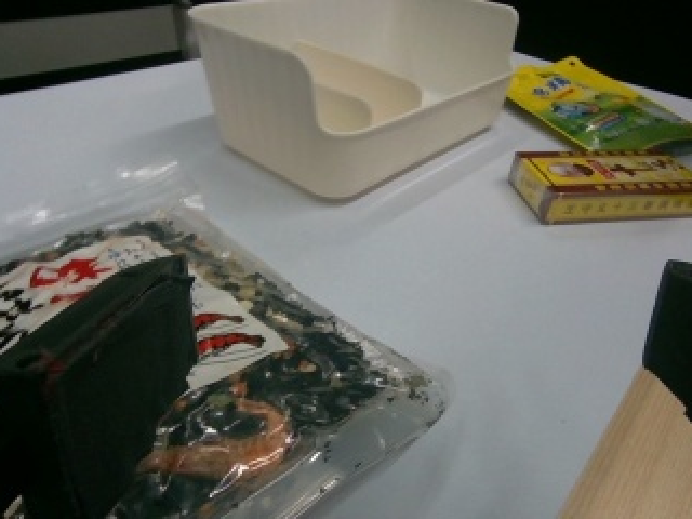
the spot at x=556, y=178 depth from viewpoint (m): 0.293
the spot at x=288, y=411 distance to camera (m): 0.144
front-most of the spot at x=647, y=494, the spot at x=524, y=215: spot at x=647, y=494
range the spot at x=610, y=357 to the spot at x=647, y=494 (m): 0.064
deeper object, the spot at x=610, y=357 vs the spot at x=390, y=403: spot at x=610, y=357
3D distance between the spot at x=288, y=411 and the spot at x=524, y=215 (m): 0.221
